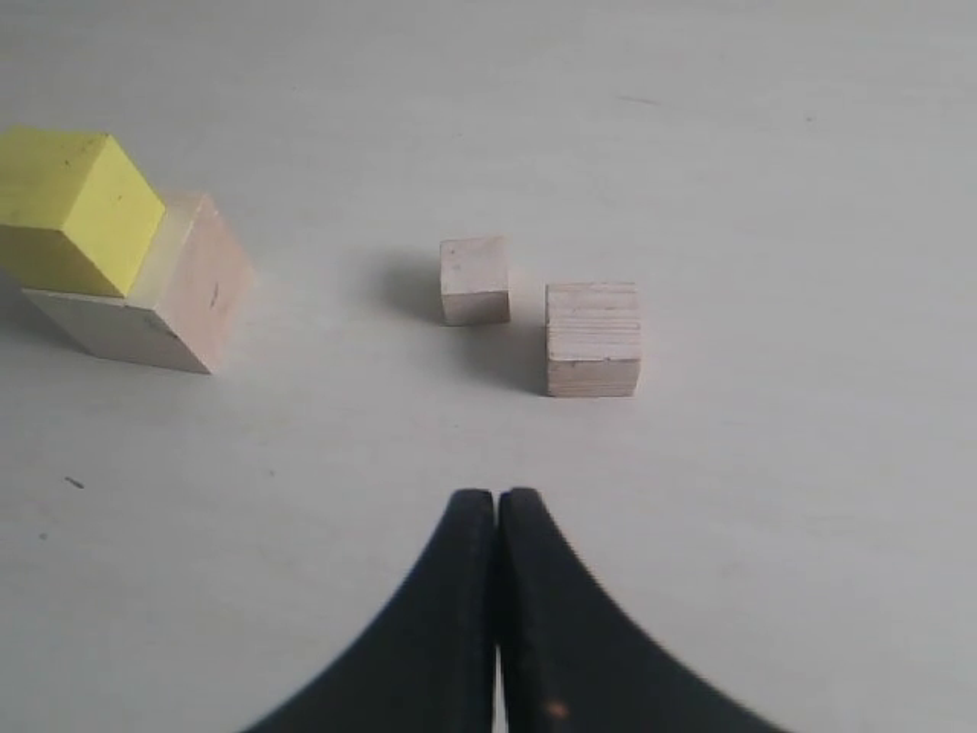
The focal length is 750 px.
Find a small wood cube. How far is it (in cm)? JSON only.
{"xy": [591, 316], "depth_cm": 41.0}
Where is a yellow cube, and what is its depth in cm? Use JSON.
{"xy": [80, 209], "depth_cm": 36.4}
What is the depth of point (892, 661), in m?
0.37
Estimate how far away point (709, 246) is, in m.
0.49
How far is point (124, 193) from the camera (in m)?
0.39
